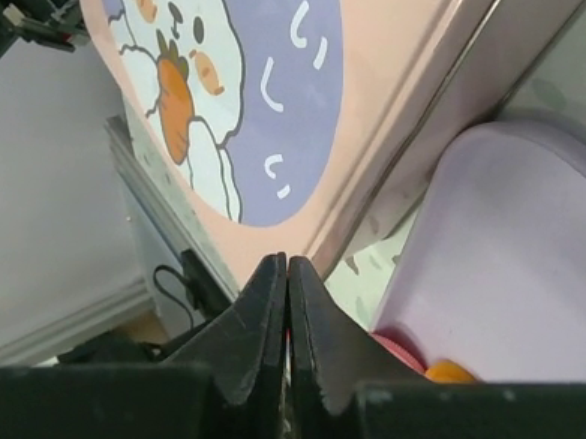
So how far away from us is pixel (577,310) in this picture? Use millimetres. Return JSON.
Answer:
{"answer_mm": 183}
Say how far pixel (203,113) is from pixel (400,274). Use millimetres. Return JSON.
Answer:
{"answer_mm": 109}
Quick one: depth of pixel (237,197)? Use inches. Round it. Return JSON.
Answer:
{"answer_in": 9}
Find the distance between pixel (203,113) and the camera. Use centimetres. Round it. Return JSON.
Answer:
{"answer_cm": 21}
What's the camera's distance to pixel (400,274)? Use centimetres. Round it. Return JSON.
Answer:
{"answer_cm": 25}
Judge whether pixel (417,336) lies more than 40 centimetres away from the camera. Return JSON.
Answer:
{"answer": false}
